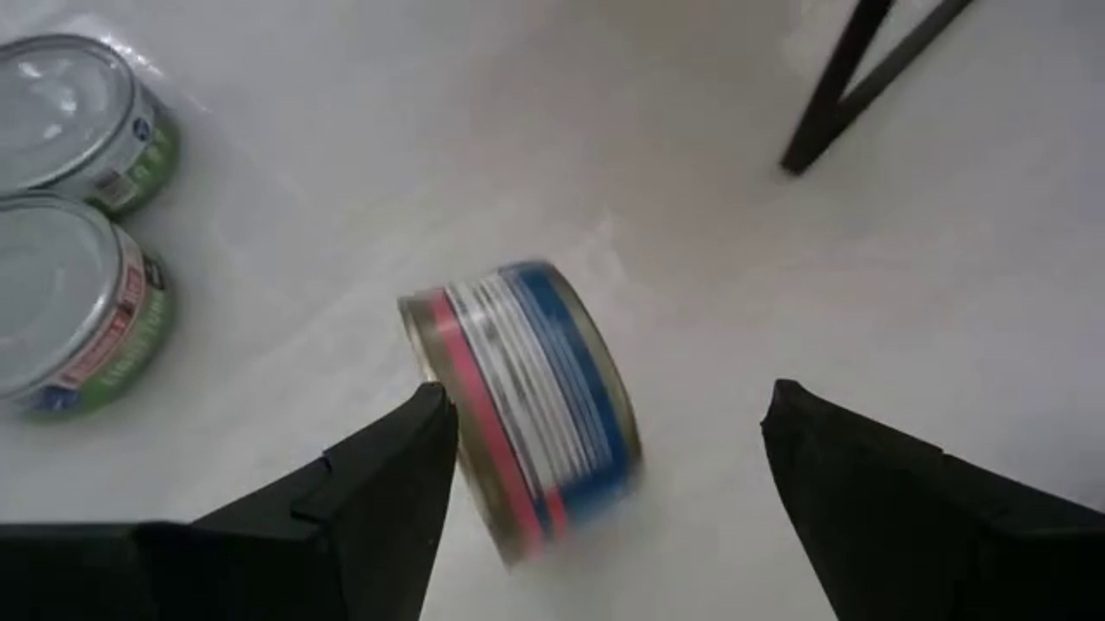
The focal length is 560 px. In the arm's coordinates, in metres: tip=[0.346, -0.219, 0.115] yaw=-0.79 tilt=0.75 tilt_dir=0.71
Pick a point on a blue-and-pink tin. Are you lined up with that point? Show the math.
Blue-and-pink tin: pixel (527, 406)
Where the gripper would land, going straight down: (592, 439)
Offset right in the image ~ -0.016 m
Offset up in the image ~ 0.008 m
Image right, in the arm's axes = (cos(yaw), sin(yaw)) = (cos(-0.79), sin(-0.79)) = (0.704, -0.710)
Image up, in the arm's axes = (-sin(yaw), cos(yaw)) = (0.710, 0.704)
Move = offset right * image right + offset up * image up = -0.016 * (0.704, -0.710) + 0.008 * (0.710, 0.704) = (-0.006, 0.017) m
Goal = tip + move = (0.346, -0.219) + (-0.006, 0.017) = (0.340, -0.202) m
Distance to move = sqrt((-0.006)**2 + 0.017**2) = 0.018 m
Lined up (within 0.02 m)? 0.018 < 0.02, so yes
